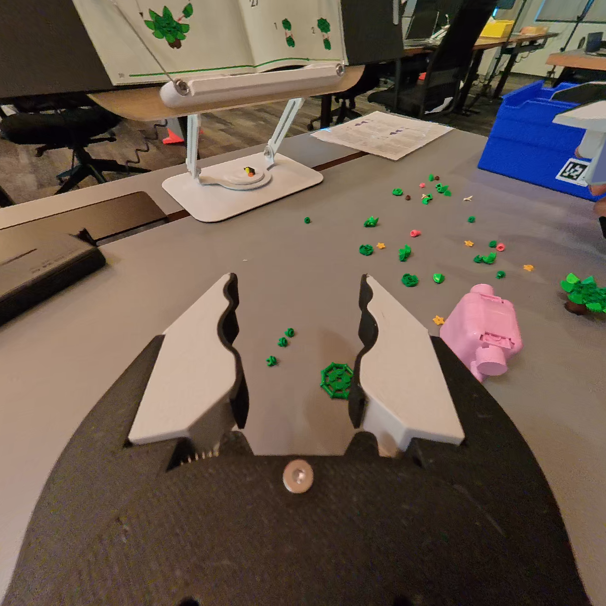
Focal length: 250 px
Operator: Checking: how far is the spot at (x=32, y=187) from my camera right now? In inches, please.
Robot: 73.8 in.
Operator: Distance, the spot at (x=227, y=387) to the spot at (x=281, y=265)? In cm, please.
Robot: 22.2 cm.
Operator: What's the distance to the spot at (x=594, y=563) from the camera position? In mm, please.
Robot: 132 mm.
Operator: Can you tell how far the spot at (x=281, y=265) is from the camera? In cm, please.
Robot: 28.4 cm.
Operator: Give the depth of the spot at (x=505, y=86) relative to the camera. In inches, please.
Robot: 152.2 in.
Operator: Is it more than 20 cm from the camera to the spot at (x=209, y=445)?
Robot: No.
